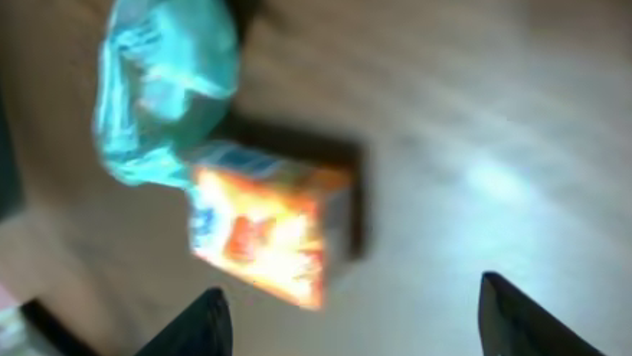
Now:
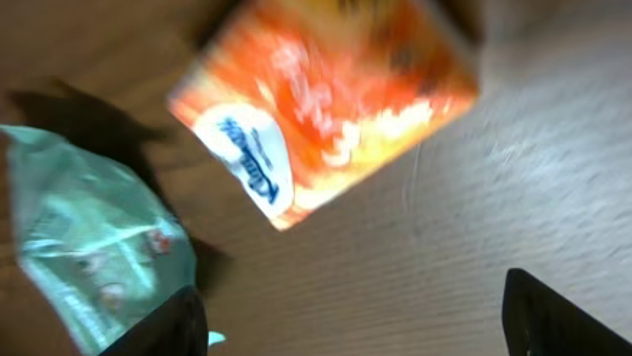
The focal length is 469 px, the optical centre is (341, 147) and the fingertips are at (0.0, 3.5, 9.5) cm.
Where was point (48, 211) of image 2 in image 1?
[151, 24]
